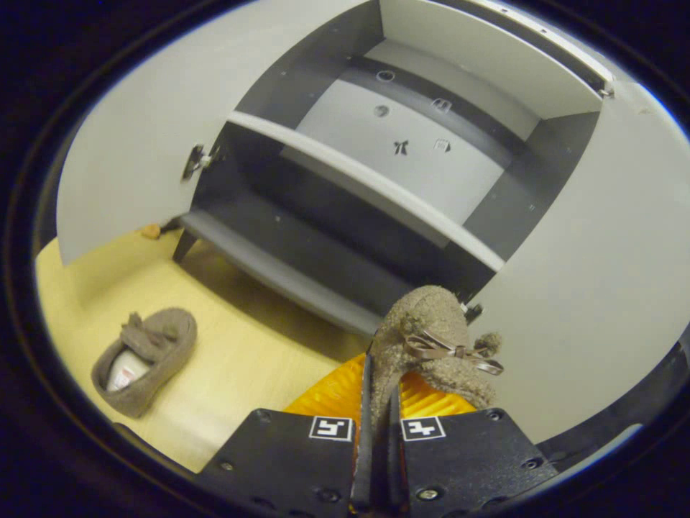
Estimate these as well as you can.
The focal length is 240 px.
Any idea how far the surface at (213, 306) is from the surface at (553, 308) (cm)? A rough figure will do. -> 48 cm
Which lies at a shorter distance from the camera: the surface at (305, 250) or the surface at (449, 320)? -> The surface at (449, 320)
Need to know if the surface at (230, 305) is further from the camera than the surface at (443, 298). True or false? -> True
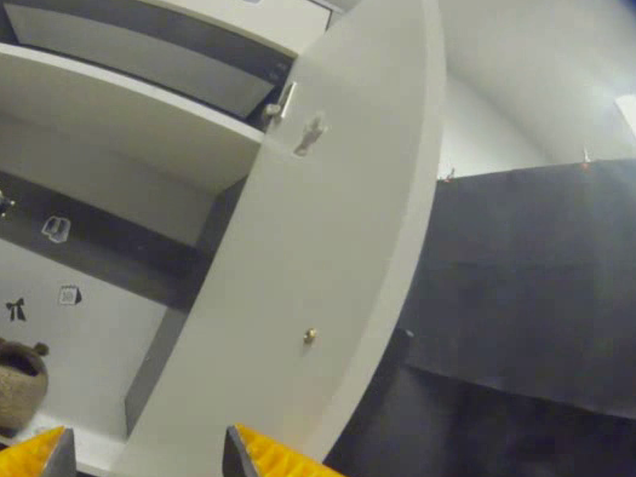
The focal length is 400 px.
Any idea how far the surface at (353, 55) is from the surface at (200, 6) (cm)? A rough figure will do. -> 26 cm
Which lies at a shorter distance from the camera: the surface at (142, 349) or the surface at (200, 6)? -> The surface at (200, 6)
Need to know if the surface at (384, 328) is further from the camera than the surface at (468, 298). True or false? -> False
